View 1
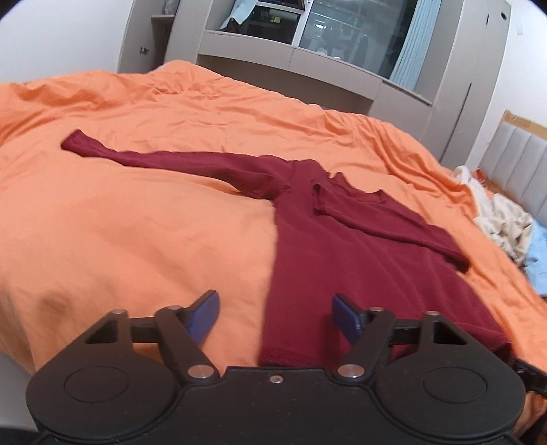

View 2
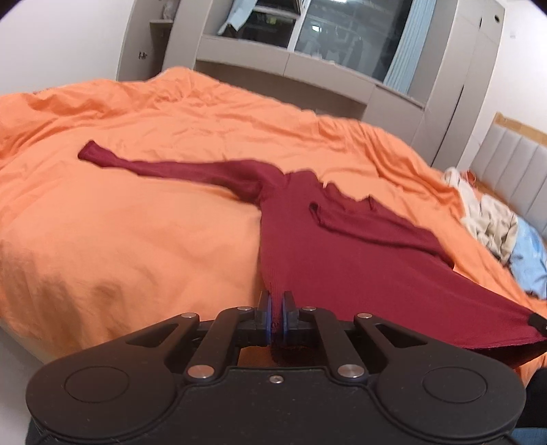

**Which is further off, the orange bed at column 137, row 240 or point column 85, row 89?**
point column 85, row 89

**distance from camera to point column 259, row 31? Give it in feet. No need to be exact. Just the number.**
6

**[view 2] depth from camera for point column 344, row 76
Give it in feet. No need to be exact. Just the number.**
5

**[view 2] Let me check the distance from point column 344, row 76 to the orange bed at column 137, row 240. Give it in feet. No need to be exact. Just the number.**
6

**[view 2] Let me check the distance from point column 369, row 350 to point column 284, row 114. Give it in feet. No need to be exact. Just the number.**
4

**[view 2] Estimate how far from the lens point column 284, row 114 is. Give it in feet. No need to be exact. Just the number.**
3

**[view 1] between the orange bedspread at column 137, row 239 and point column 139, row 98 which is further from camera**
point column 139, row 98

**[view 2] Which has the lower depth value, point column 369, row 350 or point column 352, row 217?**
point column 369, row 350

